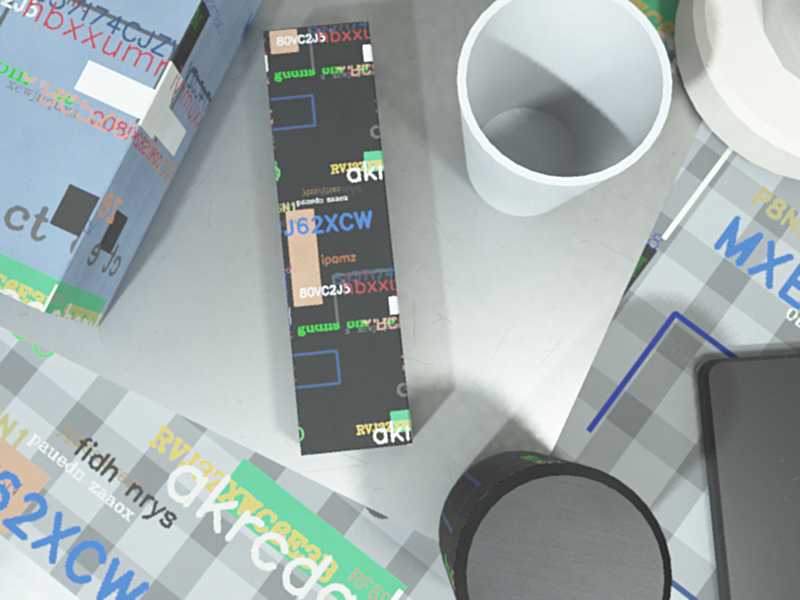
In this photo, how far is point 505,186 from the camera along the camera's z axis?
1.192ft

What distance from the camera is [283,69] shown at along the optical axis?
0.401 m

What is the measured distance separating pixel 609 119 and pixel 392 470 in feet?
0.597

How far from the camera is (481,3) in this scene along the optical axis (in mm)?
445

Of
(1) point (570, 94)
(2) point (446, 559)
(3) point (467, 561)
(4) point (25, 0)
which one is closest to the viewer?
(3) point (467, 561)

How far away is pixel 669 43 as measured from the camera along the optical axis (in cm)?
44.6

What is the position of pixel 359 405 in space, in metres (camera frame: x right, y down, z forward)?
(-0.017, 0.044, 0.383)

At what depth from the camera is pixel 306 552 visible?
415 millimetres

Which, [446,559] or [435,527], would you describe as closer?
[446,559]

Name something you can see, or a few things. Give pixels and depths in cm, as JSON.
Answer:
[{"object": "cup", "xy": [558, 98], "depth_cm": 41.7}]

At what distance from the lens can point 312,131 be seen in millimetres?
397

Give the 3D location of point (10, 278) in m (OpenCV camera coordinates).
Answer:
(-0.153, -0.008, 0.360)

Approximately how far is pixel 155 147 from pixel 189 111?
30 millimetres

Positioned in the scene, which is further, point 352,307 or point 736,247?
point 736,247

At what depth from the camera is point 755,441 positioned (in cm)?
41.1

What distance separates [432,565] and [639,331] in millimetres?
144

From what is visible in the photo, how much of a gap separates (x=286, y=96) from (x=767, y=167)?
22.6 centimetres

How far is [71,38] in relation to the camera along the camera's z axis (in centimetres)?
37.2
